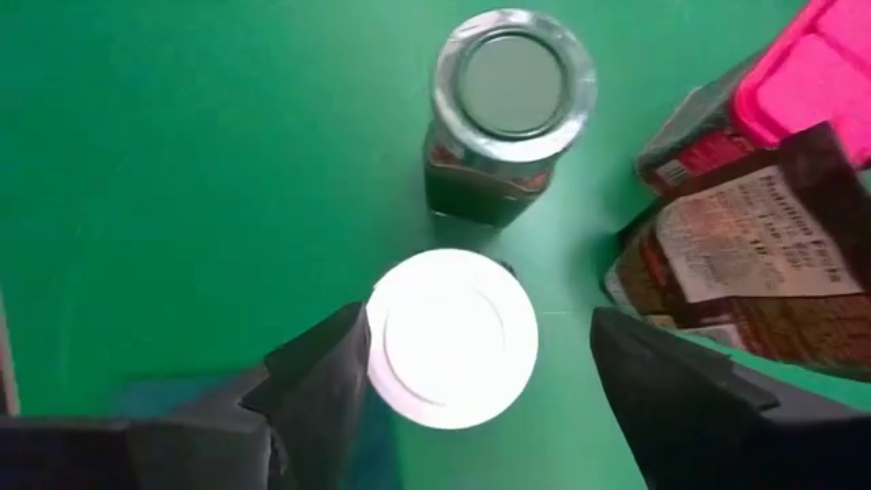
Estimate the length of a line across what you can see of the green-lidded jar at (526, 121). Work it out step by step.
Physical size ≈ 3.9 cm
Endpoints: (433, 100), (579, 134)
Size in the image = sqrt((579 - 433)^2 + (134 - 100)^2) = 150 px
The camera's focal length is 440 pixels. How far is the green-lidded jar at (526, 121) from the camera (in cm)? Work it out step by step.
Distance = focal length * physical size / size in the image = 440 * 3.9 / 150 = 11.4 cm
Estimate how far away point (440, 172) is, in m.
0.149
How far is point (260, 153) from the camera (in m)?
0.219
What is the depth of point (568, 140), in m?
0.115
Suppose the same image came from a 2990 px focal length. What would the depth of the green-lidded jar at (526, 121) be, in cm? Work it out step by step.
Distance = focal length * physical size / size in the image = 2990 * 3.9 / 150 = 77.7 cm
